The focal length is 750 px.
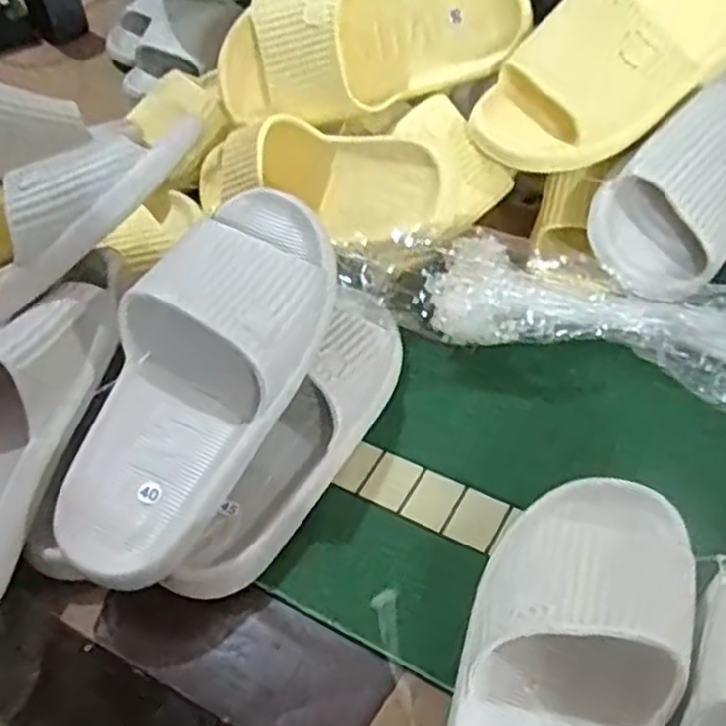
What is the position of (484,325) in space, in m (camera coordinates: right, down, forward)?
(0.085, -0.025, 0.527)

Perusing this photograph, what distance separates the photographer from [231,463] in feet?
1.417

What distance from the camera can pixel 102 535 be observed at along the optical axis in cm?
40.9

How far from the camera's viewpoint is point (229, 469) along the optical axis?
43.1 centimetres

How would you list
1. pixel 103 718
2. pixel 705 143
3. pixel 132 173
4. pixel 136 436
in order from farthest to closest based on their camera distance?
pixel 103 718, pixel 705 143, pixel 132 173, pixel 136 436

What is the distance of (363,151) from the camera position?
590mm

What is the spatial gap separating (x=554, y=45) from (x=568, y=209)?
11.8cm

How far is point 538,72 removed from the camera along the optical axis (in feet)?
1.896

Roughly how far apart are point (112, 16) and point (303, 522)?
0.910 m

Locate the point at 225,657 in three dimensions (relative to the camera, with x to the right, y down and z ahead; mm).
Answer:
(-78, 168, 416)

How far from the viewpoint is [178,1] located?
0.840 metres

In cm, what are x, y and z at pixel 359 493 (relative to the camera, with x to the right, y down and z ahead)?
(-0.2, 8.6, 48.3)

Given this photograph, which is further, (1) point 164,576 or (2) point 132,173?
(2) point 132,173

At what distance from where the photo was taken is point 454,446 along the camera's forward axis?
515mm

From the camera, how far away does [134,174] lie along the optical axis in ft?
1.626

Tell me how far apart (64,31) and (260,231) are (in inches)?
26.10

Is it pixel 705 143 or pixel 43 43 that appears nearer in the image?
pixel 705 143

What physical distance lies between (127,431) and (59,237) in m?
0.137

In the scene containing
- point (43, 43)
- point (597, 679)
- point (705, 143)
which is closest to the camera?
point (597, 679)

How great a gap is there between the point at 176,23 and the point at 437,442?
0.582 m

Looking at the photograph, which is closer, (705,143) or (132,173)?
(132,173)

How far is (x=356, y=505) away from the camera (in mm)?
477

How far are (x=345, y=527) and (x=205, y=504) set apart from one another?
9.3 cm
